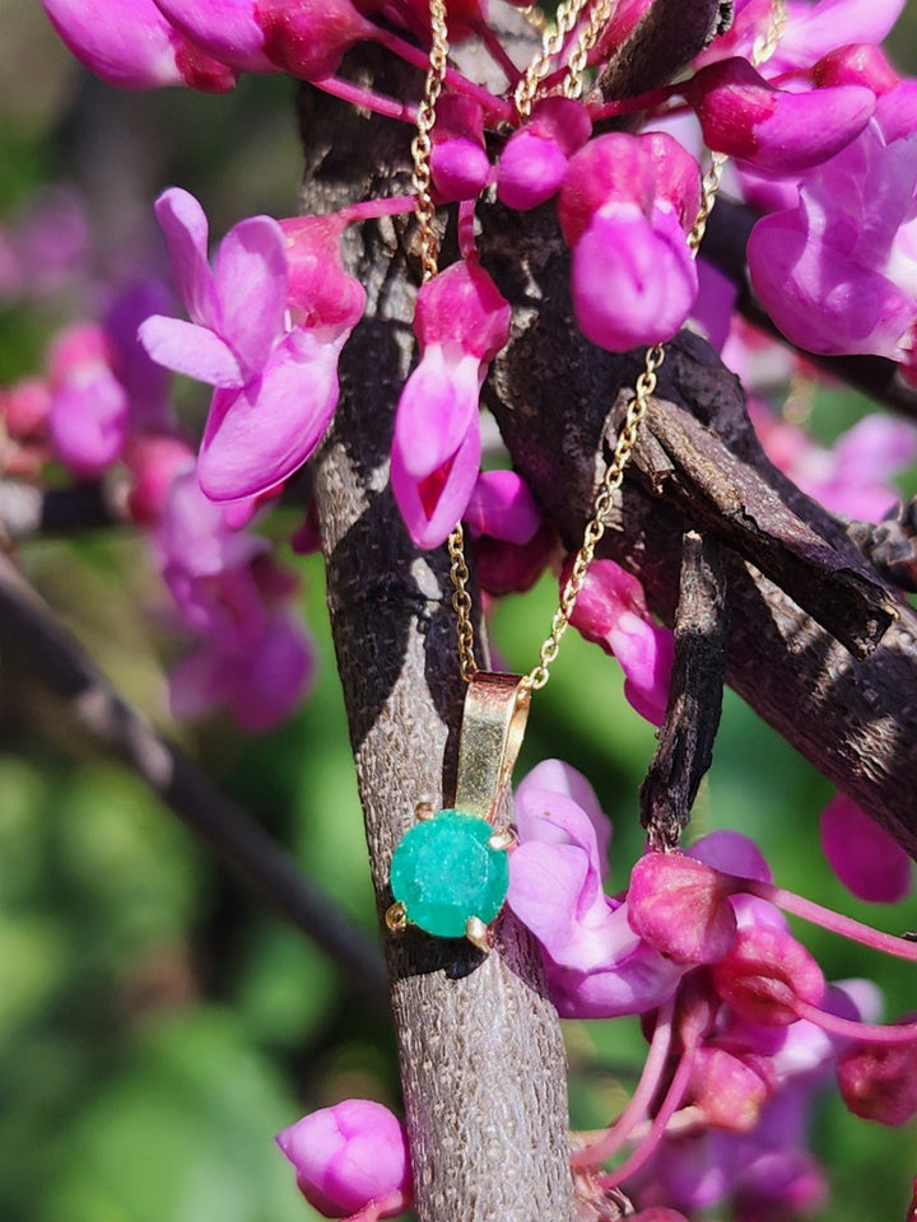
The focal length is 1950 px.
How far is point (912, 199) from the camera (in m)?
0.09
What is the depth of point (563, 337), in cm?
9.8
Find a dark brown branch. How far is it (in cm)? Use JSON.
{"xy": [689, 694], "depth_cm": 9.1}
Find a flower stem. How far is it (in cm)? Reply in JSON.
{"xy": [637, 1096], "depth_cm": 9.2}
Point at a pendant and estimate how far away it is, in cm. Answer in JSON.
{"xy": [470, 829], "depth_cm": 9.1}
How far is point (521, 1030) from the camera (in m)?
0.09
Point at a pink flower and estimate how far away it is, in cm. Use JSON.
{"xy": [255, 339], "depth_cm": 8.6}
